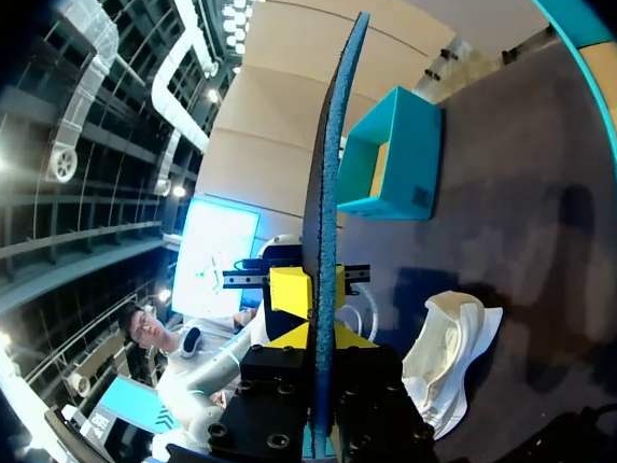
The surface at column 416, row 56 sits 59 inches from the camera.
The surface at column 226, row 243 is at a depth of 73 inches.
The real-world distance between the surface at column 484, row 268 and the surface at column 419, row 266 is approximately 7 inches.
